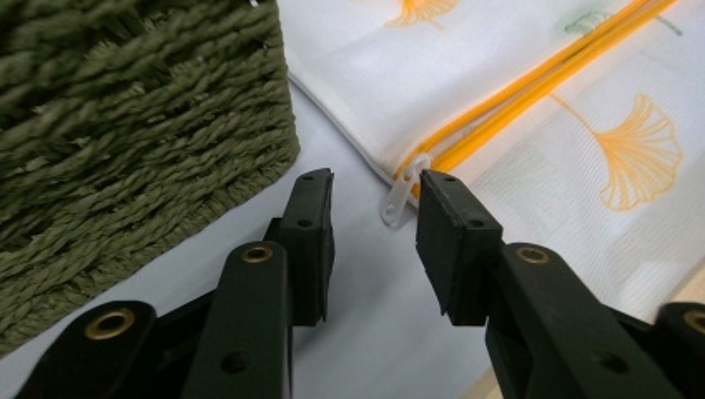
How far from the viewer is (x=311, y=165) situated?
141mm

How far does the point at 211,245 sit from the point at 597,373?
113 millimetres

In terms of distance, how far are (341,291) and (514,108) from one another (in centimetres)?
10.2

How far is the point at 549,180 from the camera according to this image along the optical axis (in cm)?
14.0

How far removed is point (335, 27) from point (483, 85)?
2.95 inches

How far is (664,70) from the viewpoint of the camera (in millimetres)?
162

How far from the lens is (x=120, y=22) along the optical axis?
0.211ft

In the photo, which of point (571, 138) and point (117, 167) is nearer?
point (117, 167)

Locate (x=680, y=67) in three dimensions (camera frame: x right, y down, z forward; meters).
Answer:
(0.150, -0.060, 0.163)

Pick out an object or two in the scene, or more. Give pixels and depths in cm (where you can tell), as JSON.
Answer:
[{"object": "ginkgo-print mesh bag", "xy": [514, 42]}, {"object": "green woven basket", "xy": [142, 117], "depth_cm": 8.2}, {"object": "orange zipper", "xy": [532, 88], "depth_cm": 15.4}]

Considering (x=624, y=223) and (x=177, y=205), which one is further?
(x=624, y=223)

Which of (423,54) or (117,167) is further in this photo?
(423,54)

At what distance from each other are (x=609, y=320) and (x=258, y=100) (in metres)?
0.09

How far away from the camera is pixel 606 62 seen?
16.4 cm

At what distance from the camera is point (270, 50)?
0.09m

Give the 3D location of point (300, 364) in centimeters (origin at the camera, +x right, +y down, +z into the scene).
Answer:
(-1.6, 5.1, 11.1)

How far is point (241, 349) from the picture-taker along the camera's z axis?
0.05m

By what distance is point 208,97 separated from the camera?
90 millimetres
